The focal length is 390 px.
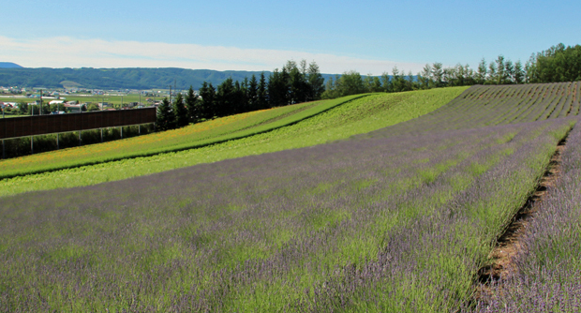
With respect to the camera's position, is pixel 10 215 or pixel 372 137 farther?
pixel 372 137

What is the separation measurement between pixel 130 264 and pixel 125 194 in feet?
23.9

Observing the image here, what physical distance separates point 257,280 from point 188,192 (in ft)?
21.7

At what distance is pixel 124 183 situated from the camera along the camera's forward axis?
553 inches

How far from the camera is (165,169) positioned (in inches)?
833

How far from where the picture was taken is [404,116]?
41.3 metres

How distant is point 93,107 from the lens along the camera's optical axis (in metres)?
58.8

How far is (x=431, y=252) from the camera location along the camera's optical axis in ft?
10.3

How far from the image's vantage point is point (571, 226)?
3.37 meters

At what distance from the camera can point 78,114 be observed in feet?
152

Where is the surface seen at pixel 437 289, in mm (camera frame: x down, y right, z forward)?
(831, 930, 2476)

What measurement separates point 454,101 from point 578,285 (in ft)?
165

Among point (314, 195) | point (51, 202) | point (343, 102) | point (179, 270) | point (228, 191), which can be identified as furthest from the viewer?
point (343, 102)

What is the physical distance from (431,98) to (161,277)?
53743mm

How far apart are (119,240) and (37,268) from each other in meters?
1.00

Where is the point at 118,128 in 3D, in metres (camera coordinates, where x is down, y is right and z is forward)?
(-3.76, -22.49, 51.65)

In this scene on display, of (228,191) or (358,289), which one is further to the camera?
(228,191)

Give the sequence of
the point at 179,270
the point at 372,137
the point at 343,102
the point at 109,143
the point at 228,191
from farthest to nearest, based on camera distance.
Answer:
the point at 343,102 > the point at 109,143 > the point at 372,137 > the point at 228,191 > the point at 179,270

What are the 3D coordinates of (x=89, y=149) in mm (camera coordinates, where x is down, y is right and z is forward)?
(-820, -20154, 39858)

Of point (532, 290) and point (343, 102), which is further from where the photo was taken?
point (343, 102)

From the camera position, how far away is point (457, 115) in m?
36.3

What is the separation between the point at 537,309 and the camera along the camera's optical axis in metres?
1.92

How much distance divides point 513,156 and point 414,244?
5888 mm
